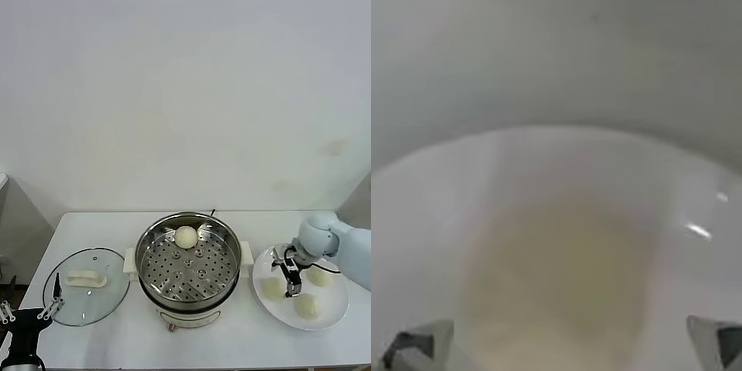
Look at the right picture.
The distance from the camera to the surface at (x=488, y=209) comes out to 254 millimeters.
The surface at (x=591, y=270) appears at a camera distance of 261 millimeters.
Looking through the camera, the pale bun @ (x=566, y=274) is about 260 millimeters away.
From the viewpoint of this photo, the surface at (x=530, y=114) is 265 millimeters away.
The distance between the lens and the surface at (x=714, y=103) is 275 millimeters.
